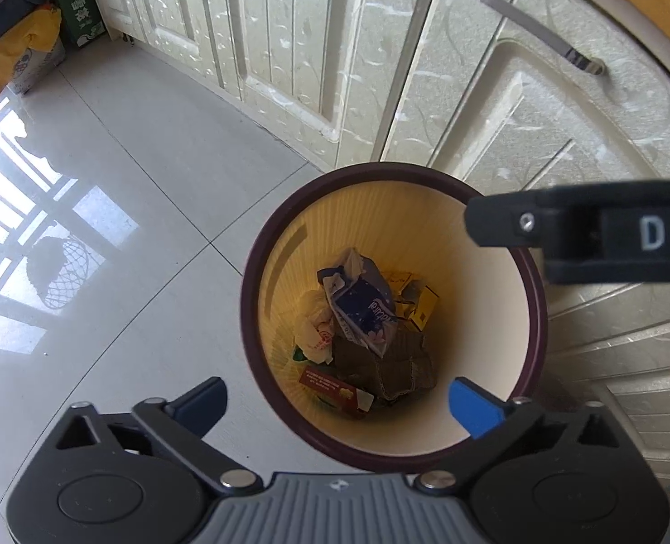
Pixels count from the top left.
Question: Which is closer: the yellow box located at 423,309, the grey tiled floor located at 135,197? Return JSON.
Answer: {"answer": "yellow box"}

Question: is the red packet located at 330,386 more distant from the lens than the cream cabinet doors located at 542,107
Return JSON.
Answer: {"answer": true}

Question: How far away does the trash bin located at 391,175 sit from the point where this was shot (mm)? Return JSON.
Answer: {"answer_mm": 280}

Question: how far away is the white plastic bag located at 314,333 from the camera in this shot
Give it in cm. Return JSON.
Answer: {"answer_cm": 37.3}

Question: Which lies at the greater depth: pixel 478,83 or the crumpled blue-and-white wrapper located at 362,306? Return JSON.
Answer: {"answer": "crumpled blue-and-white wrapper located at 362,306"}

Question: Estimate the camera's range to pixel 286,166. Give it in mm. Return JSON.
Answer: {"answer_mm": 580}

